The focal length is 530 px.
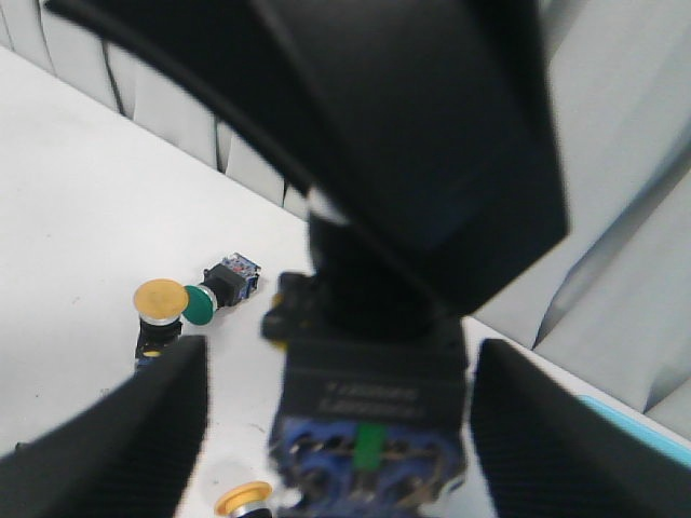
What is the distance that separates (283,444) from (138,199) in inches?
21.62

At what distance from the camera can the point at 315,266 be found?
0.292 ft

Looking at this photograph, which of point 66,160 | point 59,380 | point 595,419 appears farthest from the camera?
point 66,160

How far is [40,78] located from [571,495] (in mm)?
816

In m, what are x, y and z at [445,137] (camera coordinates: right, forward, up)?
(0.012, 0.061, 0.013)

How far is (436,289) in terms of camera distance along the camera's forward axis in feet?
0.24

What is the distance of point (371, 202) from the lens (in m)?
0.06

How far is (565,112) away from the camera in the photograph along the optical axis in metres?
0.42

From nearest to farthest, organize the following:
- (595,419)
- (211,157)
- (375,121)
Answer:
(375,121)
(595,419)
(211,157)

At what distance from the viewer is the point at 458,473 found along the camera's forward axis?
94 millimetres

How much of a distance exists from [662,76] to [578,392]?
1.031 ft

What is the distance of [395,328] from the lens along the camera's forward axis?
0.288 feet

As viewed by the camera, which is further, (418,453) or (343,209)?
(418,453)

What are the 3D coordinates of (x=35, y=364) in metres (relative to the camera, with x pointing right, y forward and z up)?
(-0.234, 0.409, -0.090)

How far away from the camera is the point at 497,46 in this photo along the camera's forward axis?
0.06 metres

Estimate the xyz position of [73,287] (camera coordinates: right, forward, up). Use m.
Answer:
(-0.237, 0.473, -0.036)

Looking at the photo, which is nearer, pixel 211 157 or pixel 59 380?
pixel 59 380

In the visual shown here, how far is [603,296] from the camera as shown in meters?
0.49

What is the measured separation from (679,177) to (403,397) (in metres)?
0.43

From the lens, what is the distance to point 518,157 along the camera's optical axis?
6.5 centimetres

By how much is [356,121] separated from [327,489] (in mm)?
65

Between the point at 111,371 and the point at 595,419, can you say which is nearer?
the point at 595,419

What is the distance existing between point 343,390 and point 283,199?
1.906 ft
